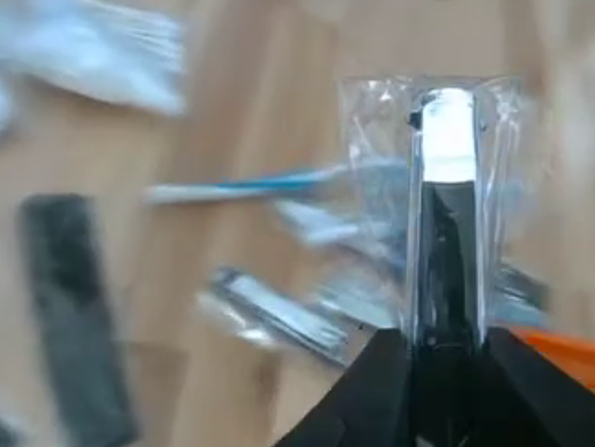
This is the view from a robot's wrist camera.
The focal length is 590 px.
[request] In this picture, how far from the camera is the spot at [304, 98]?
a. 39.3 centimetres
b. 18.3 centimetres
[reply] a. 39.3 centimetres
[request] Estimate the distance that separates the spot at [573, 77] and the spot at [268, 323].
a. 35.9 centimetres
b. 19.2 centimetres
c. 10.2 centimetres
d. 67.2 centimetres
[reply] a. 35.9 centimetres
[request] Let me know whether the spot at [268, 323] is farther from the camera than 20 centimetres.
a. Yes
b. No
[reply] a. Yes
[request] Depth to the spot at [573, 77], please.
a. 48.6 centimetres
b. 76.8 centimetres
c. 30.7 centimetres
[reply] a. 48.6 centimetres
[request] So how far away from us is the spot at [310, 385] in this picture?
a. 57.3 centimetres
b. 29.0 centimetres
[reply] b. 29.0 centimetres
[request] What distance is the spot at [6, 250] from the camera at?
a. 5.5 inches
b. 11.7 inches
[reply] b. 11.7 inches
